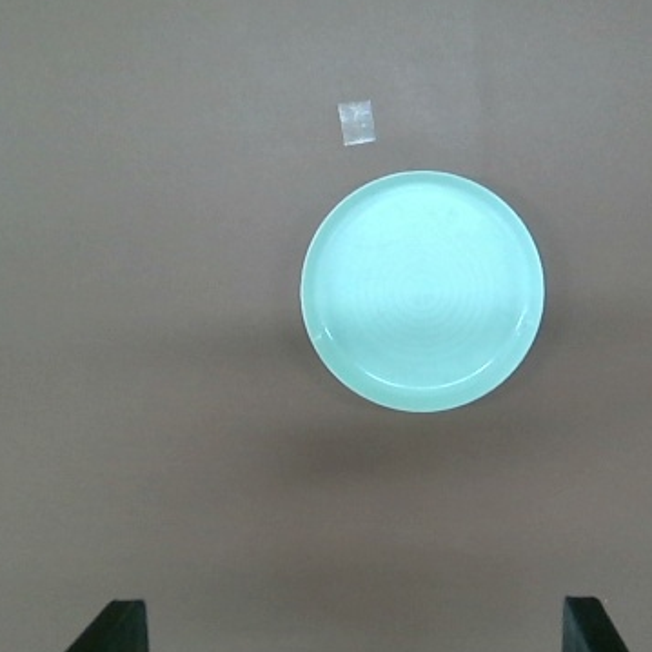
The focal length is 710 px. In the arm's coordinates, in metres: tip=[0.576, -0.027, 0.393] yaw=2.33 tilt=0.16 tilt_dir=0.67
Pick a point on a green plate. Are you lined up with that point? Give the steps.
Green plate: at (424, 293)
Where the gripper would land: (393, 303)
Gap right in the image ≈ 0.025 m
Gap up in the image ≈ 0.008 m
Image right, in the arm's axes = (cos(yaw), sin(yaw)) = (cos(2.33), sin(2.33)) = (-0.688, 0.725)
Image up, in the arm's axes = (-sin(yaw), cos(yaw)) = (-0.725, -0.688)
Move = gap right × image right + gap up × image up = 0.025 × (-0.688, 0.725) + 0.008 × (-0.725, -0.688) = (-0.023, 0.013) m
New position = tip + move = (0.576, -0.027) + (-0.023, 0.013) = (0.553, -0.014) m
Distance to move = √((-0.023)² + 0.013²) = 0.026 m
Lined up (within 0.02 m)? 0.026 ≥ 0.02, so no
